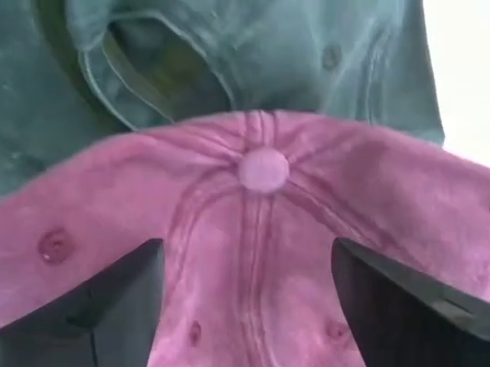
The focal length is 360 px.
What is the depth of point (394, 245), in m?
0.109
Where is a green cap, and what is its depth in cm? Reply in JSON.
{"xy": [220, 55], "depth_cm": 13.6}
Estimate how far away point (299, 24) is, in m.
0.134
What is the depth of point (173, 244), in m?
0.114
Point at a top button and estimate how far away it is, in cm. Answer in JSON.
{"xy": [264, 168], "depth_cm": 11.5}
